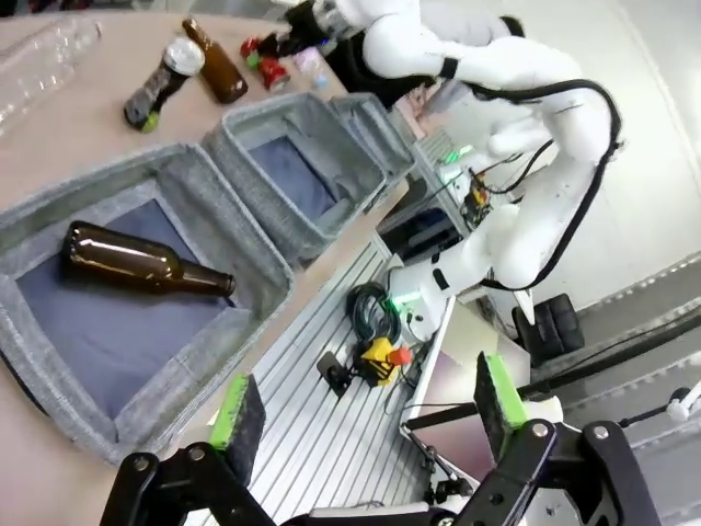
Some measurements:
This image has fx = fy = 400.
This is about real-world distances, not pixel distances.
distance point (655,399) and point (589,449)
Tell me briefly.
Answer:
3052 mm
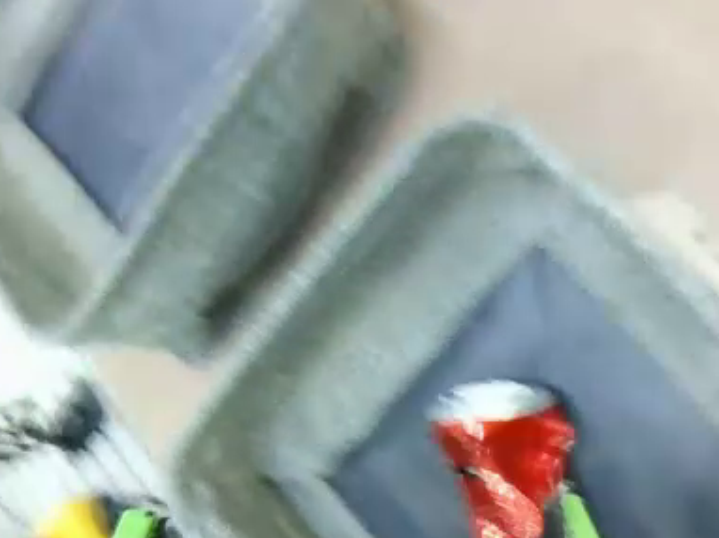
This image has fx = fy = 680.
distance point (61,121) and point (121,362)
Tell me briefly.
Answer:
173 mm
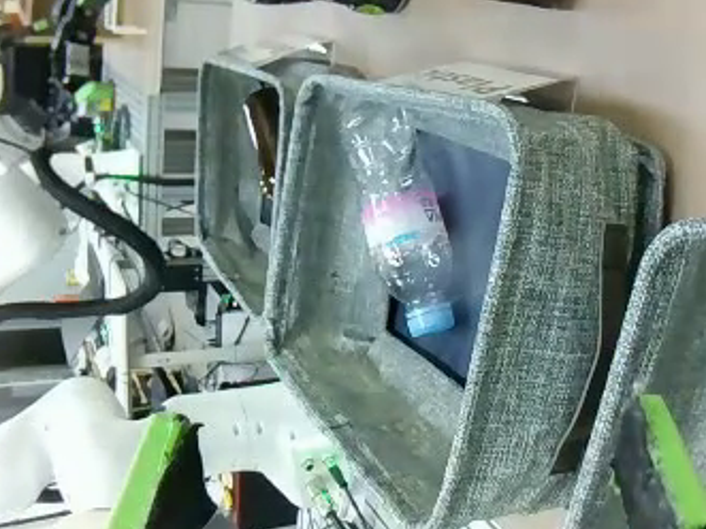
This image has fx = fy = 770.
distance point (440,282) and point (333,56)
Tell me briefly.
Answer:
275 mm
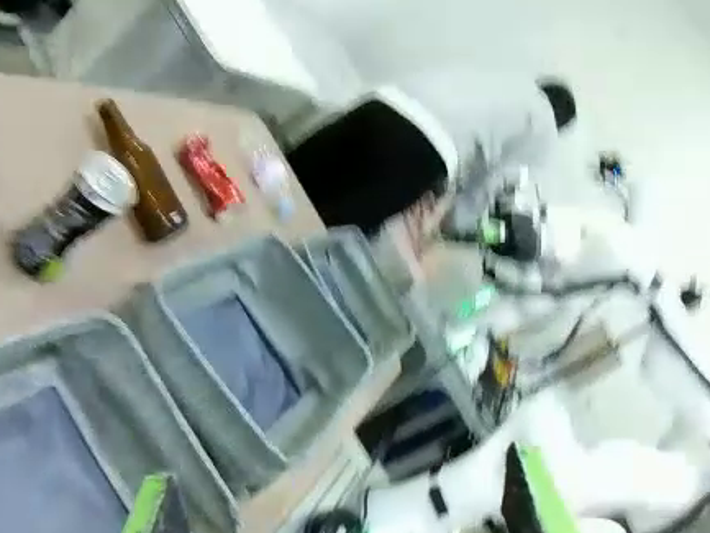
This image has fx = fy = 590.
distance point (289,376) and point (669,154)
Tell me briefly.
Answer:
2971 mm
